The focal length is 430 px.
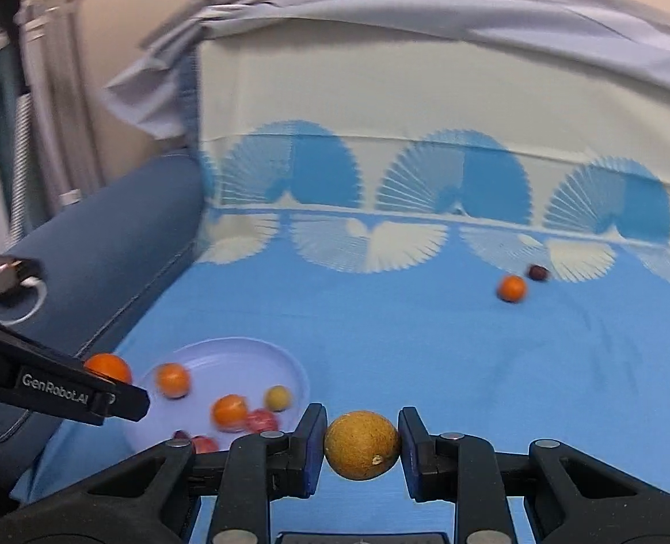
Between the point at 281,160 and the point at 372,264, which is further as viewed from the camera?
the point at 281,160

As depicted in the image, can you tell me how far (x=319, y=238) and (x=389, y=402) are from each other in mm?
389

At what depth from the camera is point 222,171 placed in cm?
78.6

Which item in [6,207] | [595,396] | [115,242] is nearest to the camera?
[595,396]

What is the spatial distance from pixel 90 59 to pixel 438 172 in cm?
100.6

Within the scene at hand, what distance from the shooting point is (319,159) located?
2.493ft

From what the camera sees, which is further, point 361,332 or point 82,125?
point 82,125

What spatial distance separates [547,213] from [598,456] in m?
0.490

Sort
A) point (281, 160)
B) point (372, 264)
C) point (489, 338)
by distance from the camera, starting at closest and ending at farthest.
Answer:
point (489, 338)
point (372, 264)
point (281, 160)

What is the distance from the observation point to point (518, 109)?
0.662 meters

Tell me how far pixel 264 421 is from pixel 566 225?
0.626 meters

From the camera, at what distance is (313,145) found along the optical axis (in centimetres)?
75.4

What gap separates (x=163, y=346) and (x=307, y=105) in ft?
1.571

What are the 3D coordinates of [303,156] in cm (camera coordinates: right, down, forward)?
(-5.9, -21.0, 76.1)

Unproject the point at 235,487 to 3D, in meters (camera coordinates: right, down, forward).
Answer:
(-0.019, 0.039, 0.071)

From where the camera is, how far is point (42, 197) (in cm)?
88.2

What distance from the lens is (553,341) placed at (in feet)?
1.568

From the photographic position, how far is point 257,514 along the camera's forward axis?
0.205ft

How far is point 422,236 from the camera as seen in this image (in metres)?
0.727

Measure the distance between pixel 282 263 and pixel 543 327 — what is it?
416 mm

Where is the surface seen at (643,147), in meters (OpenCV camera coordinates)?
(0.552, -0.246, 0.614)

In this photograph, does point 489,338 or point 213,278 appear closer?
point 489,338

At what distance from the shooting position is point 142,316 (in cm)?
59.7
